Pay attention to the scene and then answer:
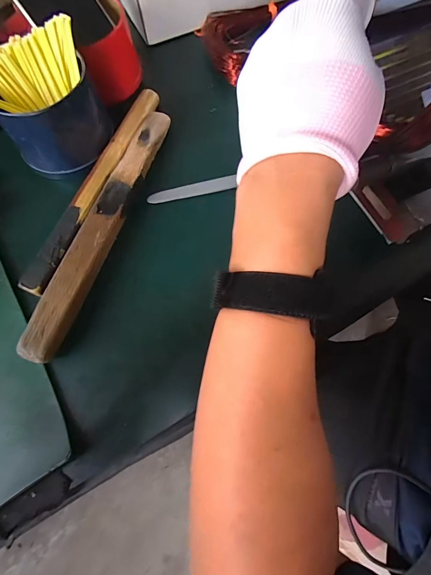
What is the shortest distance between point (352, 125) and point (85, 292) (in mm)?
230

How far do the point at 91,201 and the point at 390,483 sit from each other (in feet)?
1.373

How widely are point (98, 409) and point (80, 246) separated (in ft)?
0.456

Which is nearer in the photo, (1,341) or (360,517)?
(1,341)

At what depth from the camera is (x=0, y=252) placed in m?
0.294

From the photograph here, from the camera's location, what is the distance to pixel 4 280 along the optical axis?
0.283 meters

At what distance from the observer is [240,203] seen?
0.583ft

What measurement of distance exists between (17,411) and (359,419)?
1.154 feet

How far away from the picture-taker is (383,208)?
0.265 metres

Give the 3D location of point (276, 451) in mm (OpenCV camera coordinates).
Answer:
(29, 78, 146)

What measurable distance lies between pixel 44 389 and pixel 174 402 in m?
0.108

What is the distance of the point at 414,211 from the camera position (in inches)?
10.47

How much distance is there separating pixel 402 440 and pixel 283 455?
273 mm

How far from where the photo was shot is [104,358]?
25.4 cm

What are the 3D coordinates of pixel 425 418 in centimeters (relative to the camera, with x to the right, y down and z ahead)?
(23.0, 14.3, 33.4)

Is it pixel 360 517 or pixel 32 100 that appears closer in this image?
pixel 32 100

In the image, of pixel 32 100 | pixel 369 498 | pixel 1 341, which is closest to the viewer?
pixel 1 341

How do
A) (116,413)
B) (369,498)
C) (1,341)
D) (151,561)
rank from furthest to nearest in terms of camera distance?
1. (151,561)
2. (369,498)
3. (1,341)
4. (116,413)

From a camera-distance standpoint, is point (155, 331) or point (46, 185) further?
point (46, 185)

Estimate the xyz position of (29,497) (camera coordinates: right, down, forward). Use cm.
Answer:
(-13.6, 15.3, 22.3)

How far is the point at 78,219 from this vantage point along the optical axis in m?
0.290

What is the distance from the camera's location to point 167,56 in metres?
0.405

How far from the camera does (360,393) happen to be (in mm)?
367
